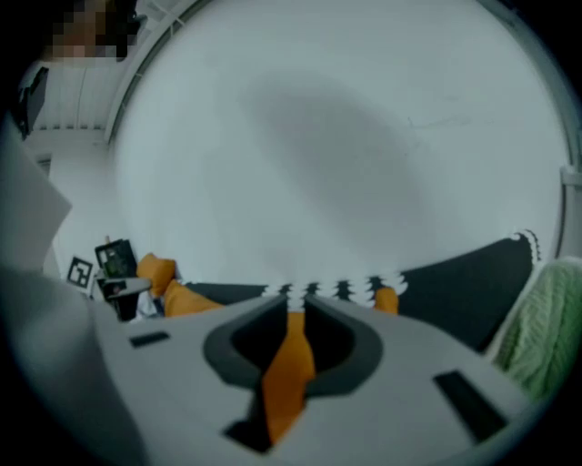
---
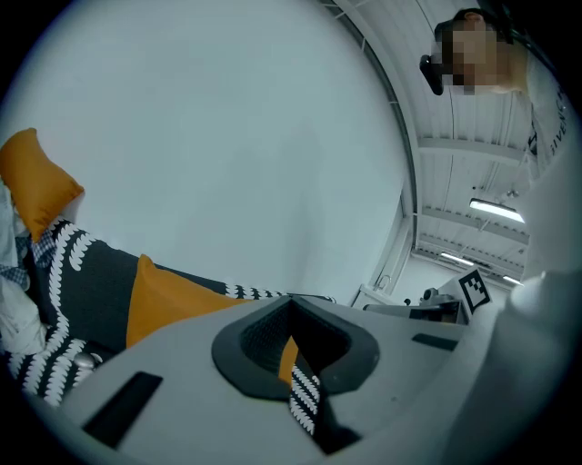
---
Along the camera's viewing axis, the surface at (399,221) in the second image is 94.6 inches out.
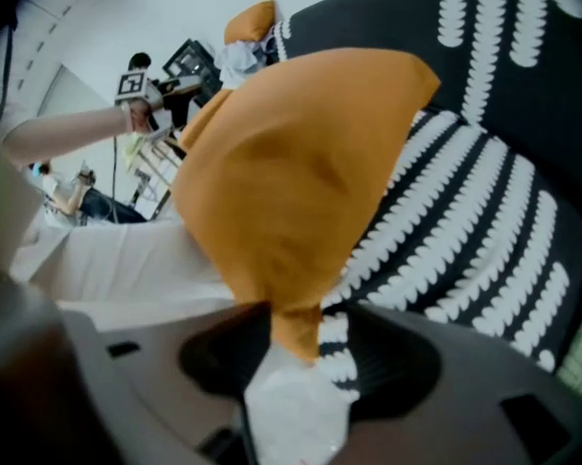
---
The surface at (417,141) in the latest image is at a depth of 9.0 inches.
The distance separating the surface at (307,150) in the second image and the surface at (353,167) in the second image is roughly 14.7 inches.
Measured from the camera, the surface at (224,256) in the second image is 17.0 inches away.
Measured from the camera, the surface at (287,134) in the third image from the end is 10.5 inches away.
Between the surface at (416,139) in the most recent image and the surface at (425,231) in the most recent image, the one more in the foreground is the surface at (425,231) in the most recent image.
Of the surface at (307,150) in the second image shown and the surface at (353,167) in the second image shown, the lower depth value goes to the surface at (307,150) in the second image shown.
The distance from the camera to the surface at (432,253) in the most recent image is 6.4 inches.
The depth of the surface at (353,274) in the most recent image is 8.3 inches.
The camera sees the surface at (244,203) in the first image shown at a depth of 13.2 inches.
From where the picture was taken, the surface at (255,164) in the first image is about 12.0 inches away.
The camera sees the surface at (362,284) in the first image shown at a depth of 9.8 inches.
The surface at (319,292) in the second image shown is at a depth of 31.8 inches.
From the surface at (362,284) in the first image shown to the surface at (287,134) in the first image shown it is 13.9 inches.
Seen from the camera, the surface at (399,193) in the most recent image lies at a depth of 8.3 inches.
